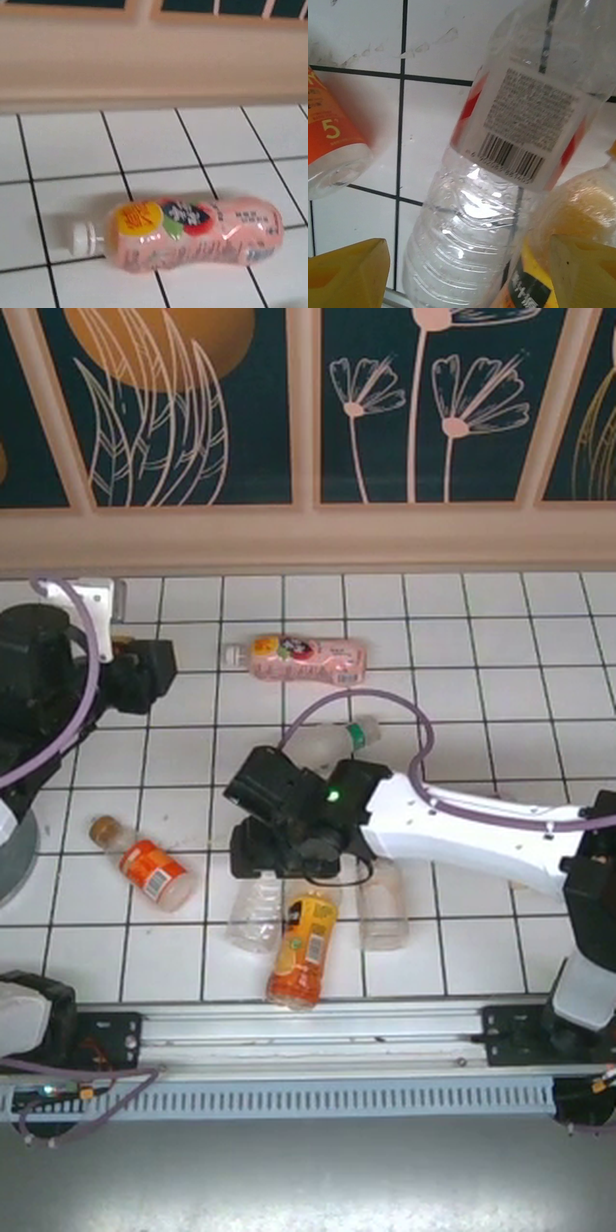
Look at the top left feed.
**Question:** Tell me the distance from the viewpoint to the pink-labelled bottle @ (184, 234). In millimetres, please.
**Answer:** 418 mm.

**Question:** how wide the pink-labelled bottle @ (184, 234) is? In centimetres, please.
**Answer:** 6.3 cm.

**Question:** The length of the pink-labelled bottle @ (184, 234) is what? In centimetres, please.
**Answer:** 20.3 cm.

